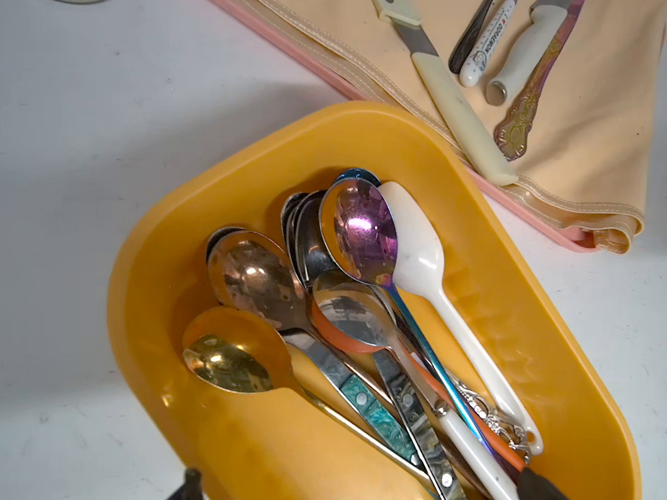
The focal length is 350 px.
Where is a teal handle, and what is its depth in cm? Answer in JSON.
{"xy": [356, 392], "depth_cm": 19.6}
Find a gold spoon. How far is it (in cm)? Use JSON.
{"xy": [236, 355], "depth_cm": 16.2}
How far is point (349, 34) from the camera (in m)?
0.235
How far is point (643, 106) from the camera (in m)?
0.280
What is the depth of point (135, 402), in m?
0.176
